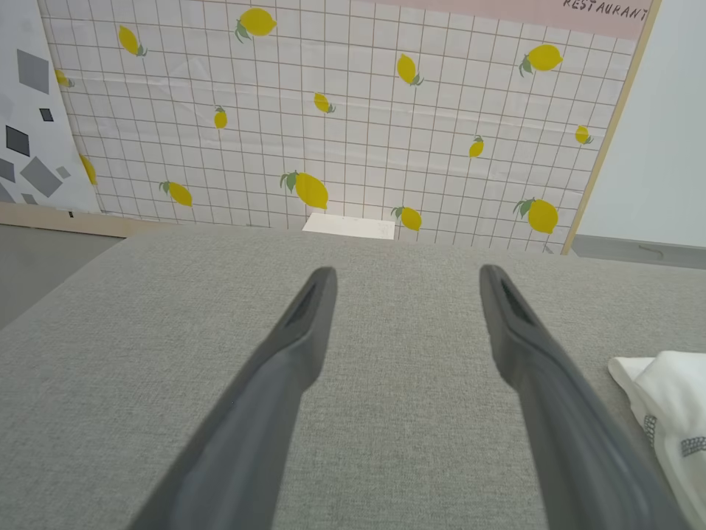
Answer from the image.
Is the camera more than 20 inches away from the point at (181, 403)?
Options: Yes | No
No

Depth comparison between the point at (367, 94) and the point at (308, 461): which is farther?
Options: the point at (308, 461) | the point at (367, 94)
the point at (367, 94)

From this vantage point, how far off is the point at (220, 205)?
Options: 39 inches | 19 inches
39 inches

